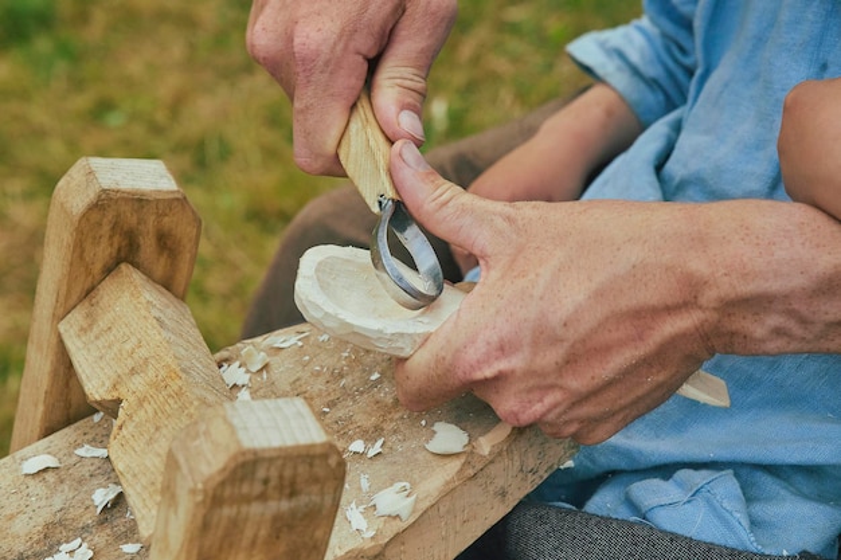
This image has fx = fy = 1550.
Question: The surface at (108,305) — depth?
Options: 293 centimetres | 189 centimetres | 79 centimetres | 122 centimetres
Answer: 79 centimetres

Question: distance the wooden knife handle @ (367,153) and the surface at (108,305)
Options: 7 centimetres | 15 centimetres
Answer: 15 centimetres

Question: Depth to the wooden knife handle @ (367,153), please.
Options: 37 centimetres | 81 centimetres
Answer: 81 centimetres

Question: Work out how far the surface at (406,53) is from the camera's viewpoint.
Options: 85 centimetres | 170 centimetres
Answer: 85 centimetres

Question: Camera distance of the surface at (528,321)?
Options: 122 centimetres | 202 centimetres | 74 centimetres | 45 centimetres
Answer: 74 centimetres

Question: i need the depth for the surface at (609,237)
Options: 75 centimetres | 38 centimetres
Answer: 75 centimetres

